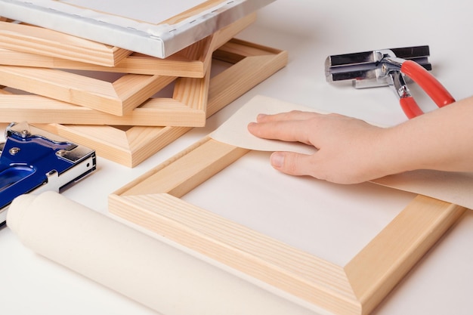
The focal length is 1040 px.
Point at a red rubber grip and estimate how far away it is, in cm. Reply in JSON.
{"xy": [427, 83], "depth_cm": 124.1}
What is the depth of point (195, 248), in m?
1.038
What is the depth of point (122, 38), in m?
1.147
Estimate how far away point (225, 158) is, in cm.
115.5
